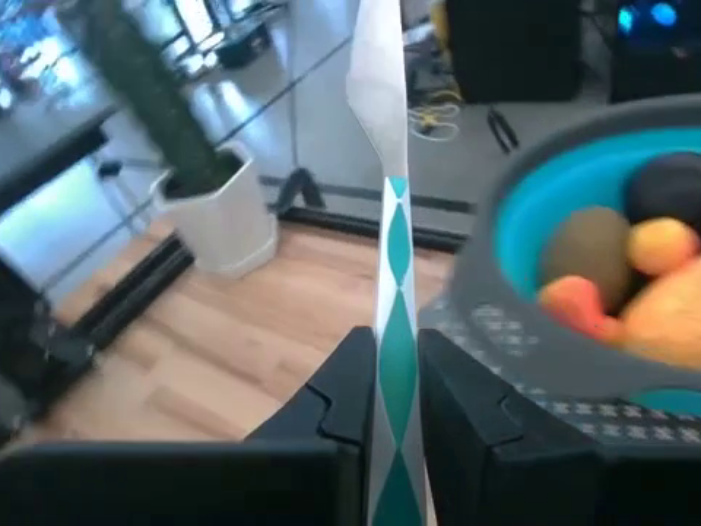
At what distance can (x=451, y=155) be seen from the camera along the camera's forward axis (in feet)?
7.294

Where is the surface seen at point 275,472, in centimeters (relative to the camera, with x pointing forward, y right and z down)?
(3.4, -0.5, 1.5)

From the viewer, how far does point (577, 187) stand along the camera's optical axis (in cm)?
29.8

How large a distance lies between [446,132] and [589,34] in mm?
869

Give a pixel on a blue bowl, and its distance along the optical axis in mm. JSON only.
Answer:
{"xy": [522, 233], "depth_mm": 282}

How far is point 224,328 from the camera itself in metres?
0.607

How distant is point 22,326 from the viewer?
0.566 metres

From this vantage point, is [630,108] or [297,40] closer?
[630,108]

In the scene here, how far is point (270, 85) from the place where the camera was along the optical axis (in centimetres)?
361.8

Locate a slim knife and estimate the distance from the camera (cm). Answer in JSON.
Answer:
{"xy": [396, 322], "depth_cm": 10.7}

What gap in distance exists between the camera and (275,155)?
9.102 feet

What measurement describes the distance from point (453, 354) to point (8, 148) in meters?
1.174

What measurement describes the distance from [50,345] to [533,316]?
2.027 feet

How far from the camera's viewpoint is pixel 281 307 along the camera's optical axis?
602mm

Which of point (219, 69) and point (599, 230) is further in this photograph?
point (219, 69)

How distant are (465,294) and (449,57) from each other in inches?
97.03

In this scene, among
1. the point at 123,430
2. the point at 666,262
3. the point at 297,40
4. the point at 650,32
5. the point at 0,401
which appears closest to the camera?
the point at 666,262

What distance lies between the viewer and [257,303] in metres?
0.619

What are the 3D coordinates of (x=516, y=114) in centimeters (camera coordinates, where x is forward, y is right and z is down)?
(231.0, 81.7, -72.7)
